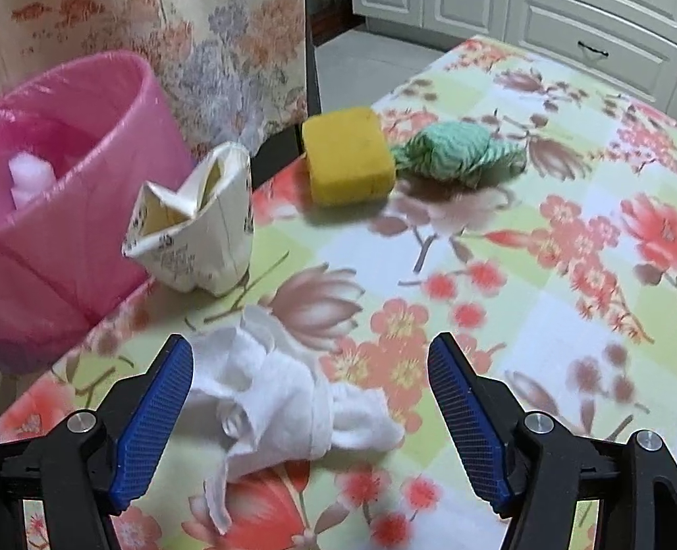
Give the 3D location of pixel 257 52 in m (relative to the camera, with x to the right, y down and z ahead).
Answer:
(-0.108, -0.305, 0.491)

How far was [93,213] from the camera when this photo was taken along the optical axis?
0.185 m

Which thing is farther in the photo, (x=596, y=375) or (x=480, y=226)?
(x=480, y=226)

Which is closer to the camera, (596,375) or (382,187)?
(596,375)

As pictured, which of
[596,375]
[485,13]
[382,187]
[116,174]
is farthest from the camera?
[485,13]

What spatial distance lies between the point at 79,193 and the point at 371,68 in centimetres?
161.0

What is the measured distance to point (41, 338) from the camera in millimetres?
205

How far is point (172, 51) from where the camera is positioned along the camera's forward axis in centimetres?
35.4

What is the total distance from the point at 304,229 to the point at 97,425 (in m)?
0.181

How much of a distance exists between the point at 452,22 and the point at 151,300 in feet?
5.662

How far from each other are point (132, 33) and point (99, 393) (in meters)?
0.332

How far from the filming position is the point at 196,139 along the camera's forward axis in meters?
0.444

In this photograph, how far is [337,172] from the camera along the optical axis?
0.728ft

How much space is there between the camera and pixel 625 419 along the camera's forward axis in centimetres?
15.6

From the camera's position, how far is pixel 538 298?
0.656ft

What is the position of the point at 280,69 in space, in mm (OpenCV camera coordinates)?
(-82, -301, 539)

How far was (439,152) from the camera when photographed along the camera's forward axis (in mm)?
223

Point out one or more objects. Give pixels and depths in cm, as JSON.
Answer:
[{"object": "floral tablecloth", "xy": [604, 332], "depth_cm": 18.4}, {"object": "yellow sponge", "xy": [351, 155], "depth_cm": 22.8}, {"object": "green crumpled wad", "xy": [460, 151], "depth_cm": 22.4}, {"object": "crushed paper carton", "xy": [196, 227], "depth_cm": 17.2}, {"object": "crumpled white tissue", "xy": [288, 398], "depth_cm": 14.2}]
